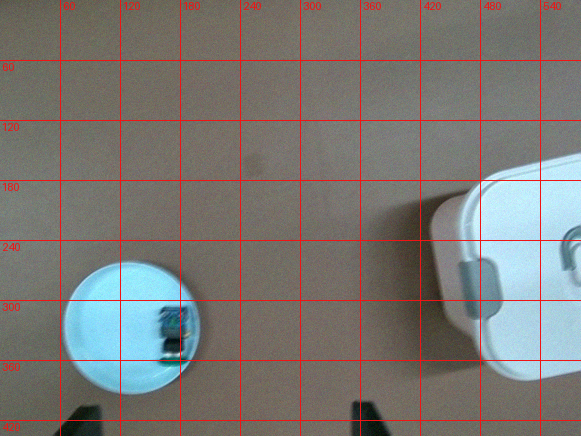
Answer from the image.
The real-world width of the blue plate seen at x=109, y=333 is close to 186 mm.
